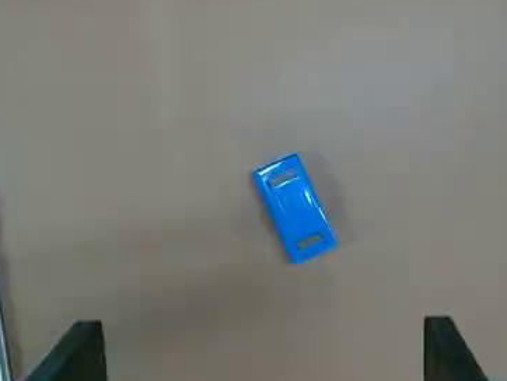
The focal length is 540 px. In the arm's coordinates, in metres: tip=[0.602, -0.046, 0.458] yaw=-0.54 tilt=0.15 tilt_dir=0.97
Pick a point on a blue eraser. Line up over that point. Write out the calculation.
Blue eraser: pixel (283, 181)
Where the gripper would land: (288, 199)
Offset right in the image ~ -0.005 m
Offset up in the image ~ 0.018 m
Image right, in the arm's axes = (cos(yaw), sin(yaw)) = (cos(-0.54), sin(-0.54)) = (0.858, -0.514)
Image up, in the arm's axes = (-sin(yaw), cos(yaw)) = (0.514, 0.858)
Move = offset right * image right + offset up * image up = -0.005 * (0.858, -0.514) + 0.018 * (0.514, 0.858) = (0.005, 0.018) m
Target = tip + move = (0.602, -0.046) + (0.005, 0.018) = (0.607, -0.028) m
Distance to move = sqrt(0.005**2 + 0.018**2) = 0.019 m
Lined up before the move (within 0.02 m)? 0.019 < 0.02, so yes
